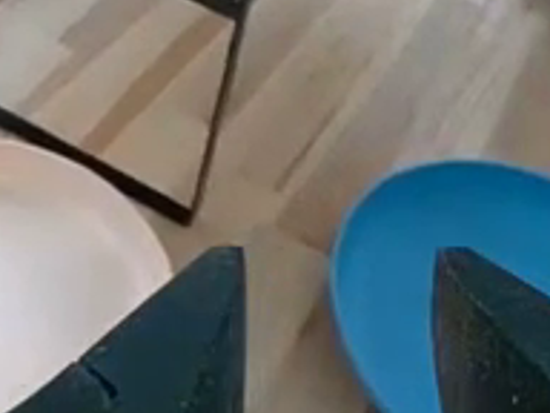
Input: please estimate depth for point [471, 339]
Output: Looks like 0.091 meters.
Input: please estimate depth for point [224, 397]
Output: Looks like 0.083 meters.
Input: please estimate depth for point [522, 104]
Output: Looks like 0.606 meters.
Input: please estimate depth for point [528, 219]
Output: Looks like 0.506 meters.
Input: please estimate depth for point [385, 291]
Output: Looks like 0.456 meters.
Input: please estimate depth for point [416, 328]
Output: Looks like 0.450 meters.
